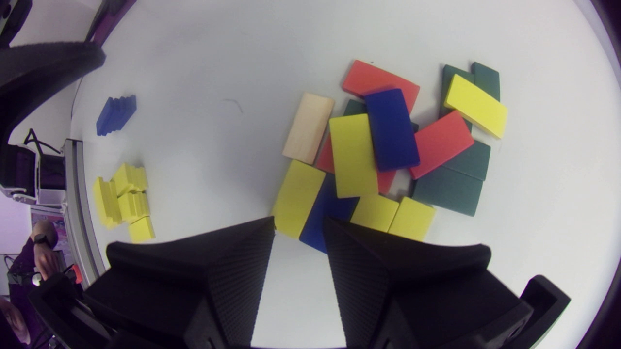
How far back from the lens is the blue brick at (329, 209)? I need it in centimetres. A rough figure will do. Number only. 12
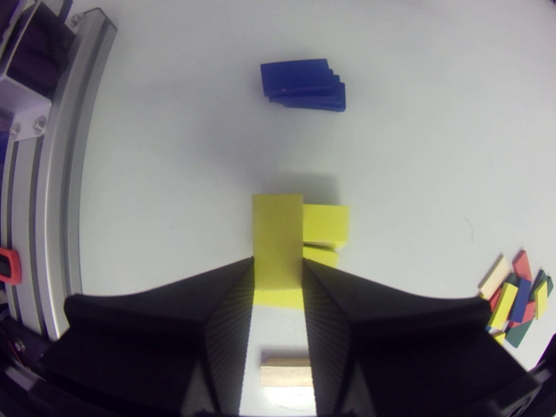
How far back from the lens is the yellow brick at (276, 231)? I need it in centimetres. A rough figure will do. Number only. 14
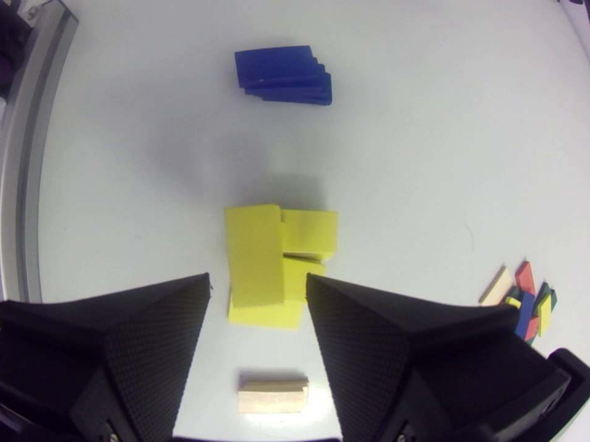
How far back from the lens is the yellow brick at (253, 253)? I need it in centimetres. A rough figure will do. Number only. 12
